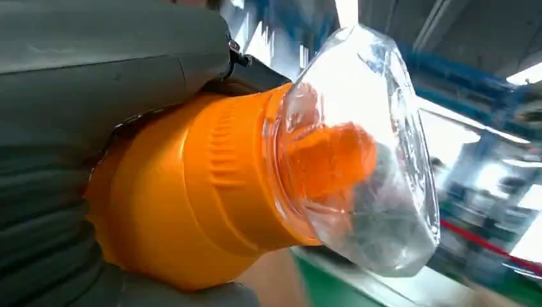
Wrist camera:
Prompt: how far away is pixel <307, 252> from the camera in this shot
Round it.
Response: Depth: 0.75 m.

